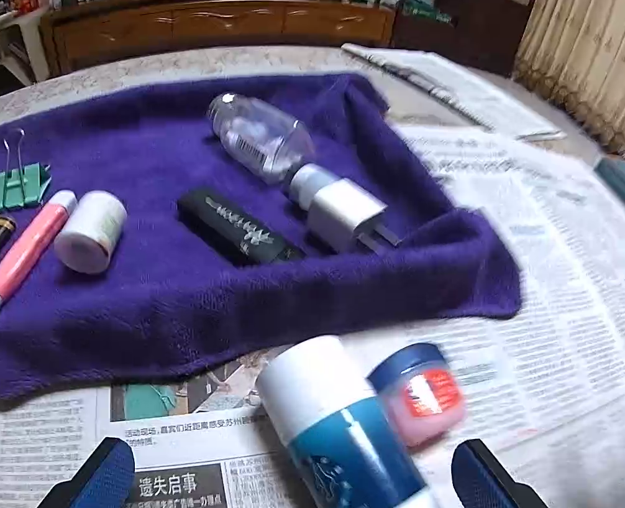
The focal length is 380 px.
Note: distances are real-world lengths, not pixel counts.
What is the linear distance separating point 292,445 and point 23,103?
1.588ft

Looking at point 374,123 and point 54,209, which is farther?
point 374,123

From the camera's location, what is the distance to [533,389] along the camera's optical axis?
0.161 metres

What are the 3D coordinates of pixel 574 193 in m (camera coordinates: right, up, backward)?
(0.262, 0.075, -0.319)

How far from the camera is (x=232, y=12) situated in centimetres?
164.5

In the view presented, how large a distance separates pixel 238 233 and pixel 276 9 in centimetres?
199.3

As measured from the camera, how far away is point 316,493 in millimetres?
98

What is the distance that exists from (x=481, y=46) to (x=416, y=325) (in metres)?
2.711

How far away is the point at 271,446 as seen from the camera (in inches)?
5.02

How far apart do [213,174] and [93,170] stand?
87 millimetres

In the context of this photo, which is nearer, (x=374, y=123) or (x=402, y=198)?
(x=402, y=198)

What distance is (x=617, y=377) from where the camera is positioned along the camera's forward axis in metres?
0.173

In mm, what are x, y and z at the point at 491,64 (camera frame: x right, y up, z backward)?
(1246, 1402, -2273)

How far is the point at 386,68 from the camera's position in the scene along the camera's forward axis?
1.471 ft

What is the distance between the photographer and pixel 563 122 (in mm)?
1957

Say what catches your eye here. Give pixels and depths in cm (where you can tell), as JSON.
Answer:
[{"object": "black rectangular case", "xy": [241, 229], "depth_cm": 18.4}, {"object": "purple towel", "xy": [150, 299], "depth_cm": 12.3}, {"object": "green binder clip", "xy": [20, 189], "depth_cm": 19.6}, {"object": "clear bottle", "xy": [263, 136]}, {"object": "white charger plug", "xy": [349, 217], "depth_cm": 17.9}, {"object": "pink pen-shaped stick", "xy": [27, 249], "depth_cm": 16.1}]

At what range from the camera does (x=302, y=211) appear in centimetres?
21.5

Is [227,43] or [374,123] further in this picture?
[227,43]
